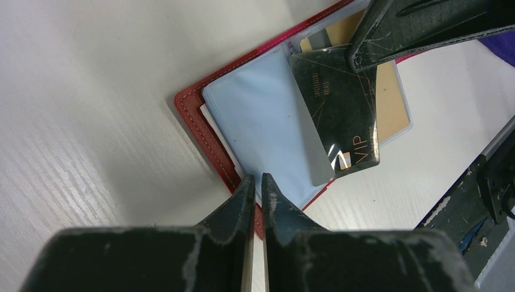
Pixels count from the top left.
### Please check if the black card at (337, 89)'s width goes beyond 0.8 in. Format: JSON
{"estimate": true}

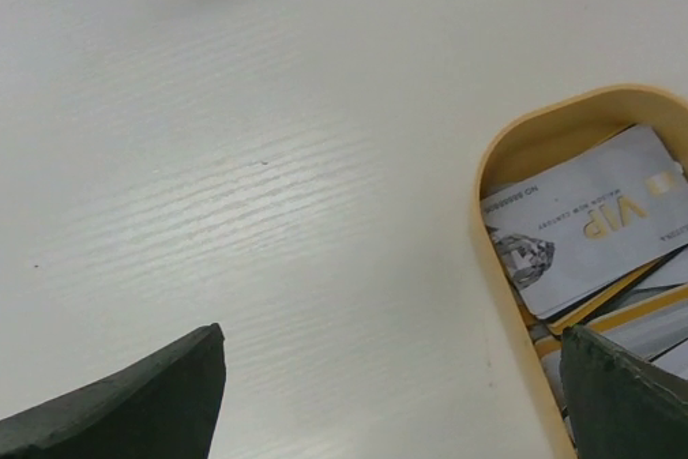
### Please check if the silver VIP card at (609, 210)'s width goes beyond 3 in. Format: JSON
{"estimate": false}

